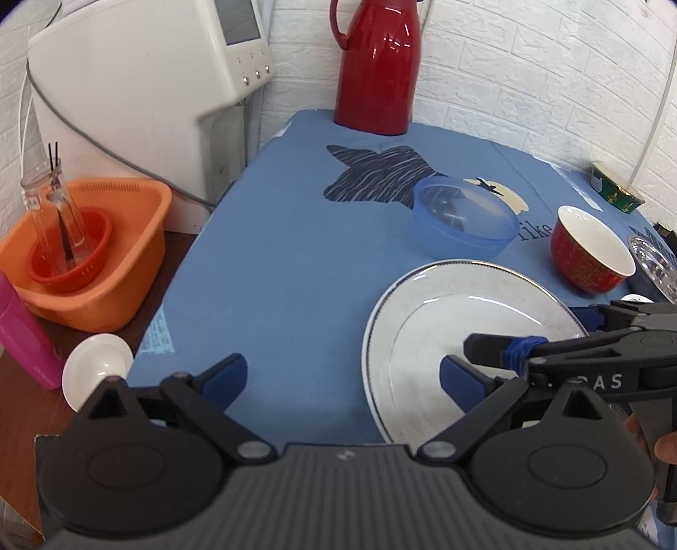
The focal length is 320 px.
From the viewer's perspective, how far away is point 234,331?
192 mm

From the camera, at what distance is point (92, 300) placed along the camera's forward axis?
0.266 metres

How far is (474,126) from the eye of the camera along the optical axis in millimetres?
572

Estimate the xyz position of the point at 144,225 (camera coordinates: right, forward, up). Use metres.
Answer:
(-0.355, 0.458, 0.096)

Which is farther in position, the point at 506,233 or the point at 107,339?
the point at 107,339

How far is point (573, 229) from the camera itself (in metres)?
0.285

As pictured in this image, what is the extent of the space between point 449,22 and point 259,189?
493mm

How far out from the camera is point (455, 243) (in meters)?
0.240

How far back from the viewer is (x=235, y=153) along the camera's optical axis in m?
0.578

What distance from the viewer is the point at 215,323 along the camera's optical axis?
194 millimetres

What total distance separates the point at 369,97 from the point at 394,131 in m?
0.073

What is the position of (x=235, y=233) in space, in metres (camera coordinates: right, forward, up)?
(-0.099, 0.259, 0.042)

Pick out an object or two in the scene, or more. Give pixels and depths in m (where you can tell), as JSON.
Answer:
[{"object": "white machine", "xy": [148, 85], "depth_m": 0.315}, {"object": "pink bottle", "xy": [21, 334]}, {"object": "large white plate", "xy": [423, 305], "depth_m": 0.192}, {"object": "blue see-through bowl", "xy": [465, 220]}, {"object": "red thermos", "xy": [376, 63], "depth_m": 0.411}, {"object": "orange basin", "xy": [137, 240]}]

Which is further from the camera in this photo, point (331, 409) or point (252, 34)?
point (252, 34)

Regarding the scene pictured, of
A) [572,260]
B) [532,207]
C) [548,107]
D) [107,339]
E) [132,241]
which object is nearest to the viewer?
[572,260]

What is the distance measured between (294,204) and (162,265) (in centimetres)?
29.7

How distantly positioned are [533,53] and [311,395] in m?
0.709

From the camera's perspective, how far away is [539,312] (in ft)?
0.609
